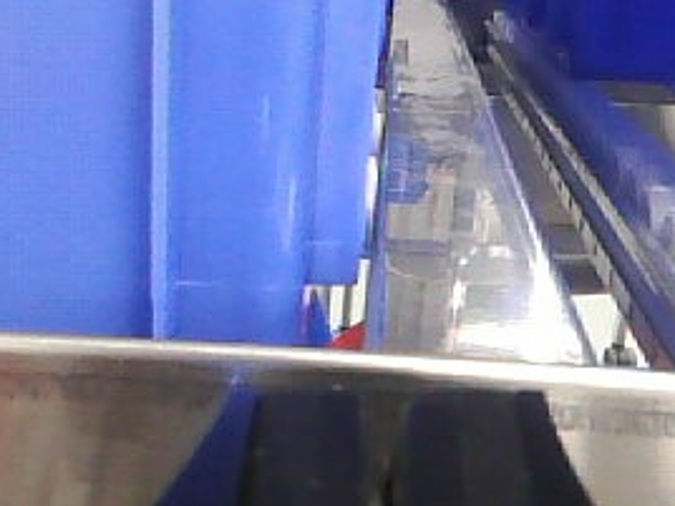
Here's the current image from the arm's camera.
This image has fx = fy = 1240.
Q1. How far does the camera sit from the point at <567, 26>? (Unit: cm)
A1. 67.9 cm

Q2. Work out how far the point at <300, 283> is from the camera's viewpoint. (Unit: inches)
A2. 9.9 in

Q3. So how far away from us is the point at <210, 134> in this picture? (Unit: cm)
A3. 23.5 cm

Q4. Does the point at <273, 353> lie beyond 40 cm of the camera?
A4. No

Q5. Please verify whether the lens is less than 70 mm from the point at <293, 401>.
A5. No

